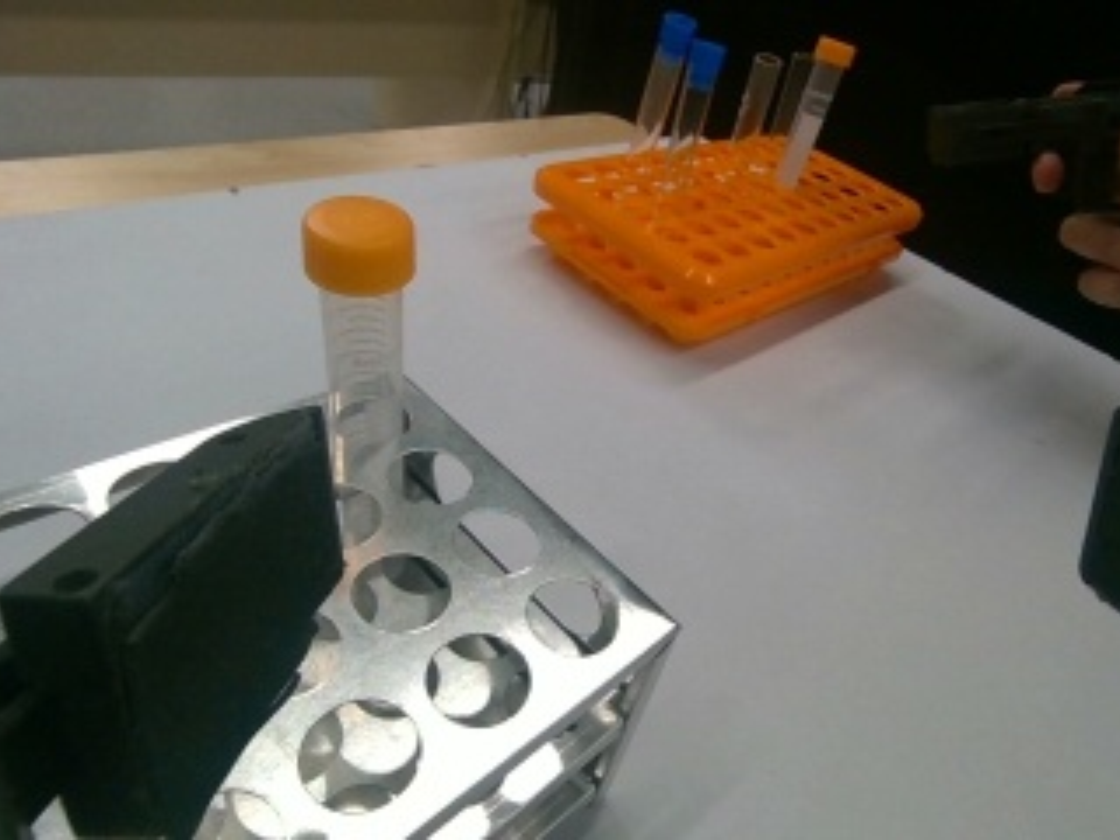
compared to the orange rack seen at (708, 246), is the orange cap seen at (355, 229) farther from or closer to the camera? Closer.
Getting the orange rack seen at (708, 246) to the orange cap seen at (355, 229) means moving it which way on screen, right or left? Left.
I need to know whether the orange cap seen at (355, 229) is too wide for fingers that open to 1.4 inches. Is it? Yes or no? No.
